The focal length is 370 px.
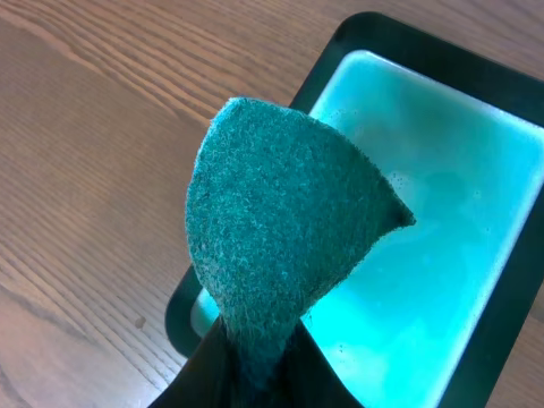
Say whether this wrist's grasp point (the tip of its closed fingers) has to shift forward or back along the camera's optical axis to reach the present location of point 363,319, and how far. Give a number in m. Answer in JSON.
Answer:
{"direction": "forward", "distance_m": 0.159}

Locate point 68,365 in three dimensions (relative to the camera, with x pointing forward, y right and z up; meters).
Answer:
(0.264, -0.150, -0.119)

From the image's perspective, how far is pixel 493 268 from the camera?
0.842 ft

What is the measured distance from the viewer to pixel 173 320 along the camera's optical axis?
0.24 m

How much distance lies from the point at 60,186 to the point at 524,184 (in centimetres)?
35.4

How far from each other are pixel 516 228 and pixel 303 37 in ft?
0.72

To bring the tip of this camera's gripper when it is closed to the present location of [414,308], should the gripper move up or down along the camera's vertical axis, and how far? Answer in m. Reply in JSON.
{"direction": "down", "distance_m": 0.038}

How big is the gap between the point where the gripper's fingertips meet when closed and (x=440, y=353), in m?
0.20

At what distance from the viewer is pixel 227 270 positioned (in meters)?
0.07

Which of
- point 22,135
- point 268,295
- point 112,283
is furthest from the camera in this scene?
point 22,135

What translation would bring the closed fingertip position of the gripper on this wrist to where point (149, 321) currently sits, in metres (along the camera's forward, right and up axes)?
(0.172, -0.086, -0.053)

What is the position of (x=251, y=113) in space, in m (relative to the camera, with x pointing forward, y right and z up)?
(0.087, -0.005, 0.021)

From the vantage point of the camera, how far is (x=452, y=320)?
251 mm

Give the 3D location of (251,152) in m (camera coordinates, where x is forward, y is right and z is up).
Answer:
(0.083, -0.005, 0.012)

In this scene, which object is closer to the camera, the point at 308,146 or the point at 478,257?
the point at 308,146

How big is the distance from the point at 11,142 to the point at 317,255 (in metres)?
0.33

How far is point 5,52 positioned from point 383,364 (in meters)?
0.41

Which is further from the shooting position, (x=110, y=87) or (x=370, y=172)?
(x=110, y=87)

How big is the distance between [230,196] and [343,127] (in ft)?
0.73

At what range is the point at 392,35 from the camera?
10.66 inches

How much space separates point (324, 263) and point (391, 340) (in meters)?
0.20

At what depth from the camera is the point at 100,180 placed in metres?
0.29

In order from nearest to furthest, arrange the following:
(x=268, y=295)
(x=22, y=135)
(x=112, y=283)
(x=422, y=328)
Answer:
(x=268, y=295), (x=422, y=328), (x=112, y=283), (x=22, y=135)

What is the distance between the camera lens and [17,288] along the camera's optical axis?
0.28m

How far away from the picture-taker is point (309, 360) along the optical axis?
0.07 meters

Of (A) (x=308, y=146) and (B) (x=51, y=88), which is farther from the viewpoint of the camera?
(B) (x=51, y=88)

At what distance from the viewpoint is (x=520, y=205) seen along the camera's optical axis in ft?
0.87
